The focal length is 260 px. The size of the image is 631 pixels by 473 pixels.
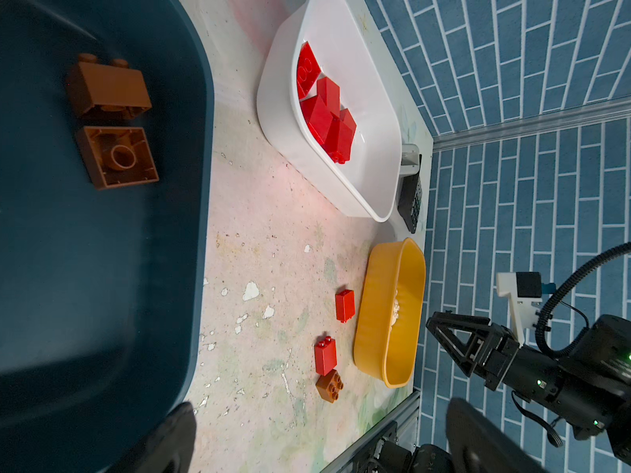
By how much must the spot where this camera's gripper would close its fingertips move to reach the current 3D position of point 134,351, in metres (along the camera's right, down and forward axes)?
(-0.130, 0.019, 0.096)

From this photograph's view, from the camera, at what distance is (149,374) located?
0.172m

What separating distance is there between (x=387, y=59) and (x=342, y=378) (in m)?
0.572

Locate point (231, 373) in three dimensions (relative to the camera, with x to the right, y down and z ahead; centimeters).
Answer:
(-8.4, 12.9, 25.7)

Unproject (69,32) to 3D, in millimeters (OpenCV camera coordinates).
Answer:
(-146, -112, 170)

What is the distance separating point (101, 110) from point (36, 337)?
132mm

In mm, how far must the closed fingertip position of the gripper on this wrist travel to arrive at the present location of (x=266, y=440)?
267

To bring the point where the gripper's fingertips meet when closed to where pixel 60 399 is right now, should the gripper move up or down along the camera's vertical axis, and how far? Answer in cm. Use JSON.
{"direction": "down", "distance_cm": 3.5}

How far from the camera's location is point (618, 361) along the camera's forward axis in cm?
24.1

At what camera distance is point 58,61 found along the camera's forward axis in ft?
0.546

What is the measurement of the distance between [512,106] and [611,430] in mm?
706

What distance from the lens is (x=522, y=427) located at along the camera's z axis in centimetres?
61.9

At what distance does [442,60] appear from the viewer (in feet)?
1.990

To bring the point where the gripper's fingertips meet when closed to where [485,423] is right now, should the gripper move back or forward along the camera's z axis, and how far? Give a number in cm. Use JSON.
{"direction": "back", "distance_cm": 1.8}

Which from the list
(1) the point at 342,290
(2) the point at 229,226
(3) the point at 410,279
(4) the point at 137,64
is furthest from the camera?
(3) the point at 410,279

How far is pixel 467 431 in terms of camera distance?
0.072 metres

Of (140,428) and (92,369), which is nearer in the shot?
(140,428)

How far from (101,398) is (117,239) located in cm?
9.8

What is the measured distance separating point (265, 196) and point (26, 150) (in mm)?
176

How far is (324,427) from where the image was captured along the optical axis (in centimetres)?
38.2

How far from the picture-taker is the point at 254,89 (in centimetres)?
28.4

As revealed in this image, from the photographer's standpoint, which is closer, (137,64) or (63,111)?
(63,111)

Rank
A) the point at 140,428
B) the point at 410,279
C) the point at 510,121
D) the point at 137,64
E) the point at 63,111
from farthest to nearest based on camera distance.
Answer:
the point at 510,121 → the point at 410,279 → the point at 137,64 → the point at 63,111 → the point at 140,428

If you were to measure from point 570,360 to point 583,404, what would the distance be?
0.041 meters

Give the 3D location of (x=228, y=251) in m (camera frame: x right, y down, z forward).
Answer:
(-0.085, 0.015, 0.257)

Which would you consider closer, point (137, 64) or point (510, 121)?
point (137, 64)

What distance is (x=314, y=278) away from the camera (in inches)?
14.37
